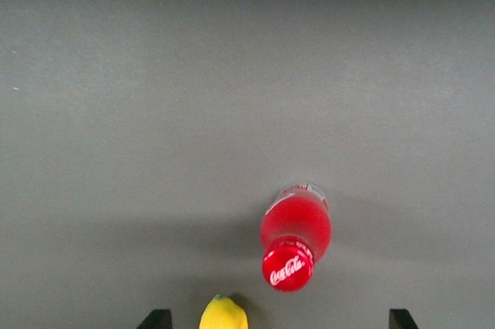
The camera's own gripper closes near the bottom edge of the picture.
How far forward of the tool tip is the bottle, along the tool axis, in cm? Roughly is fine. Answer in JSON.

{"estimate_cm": 7}

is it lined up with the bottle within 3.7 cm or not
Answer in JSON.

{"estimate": true}

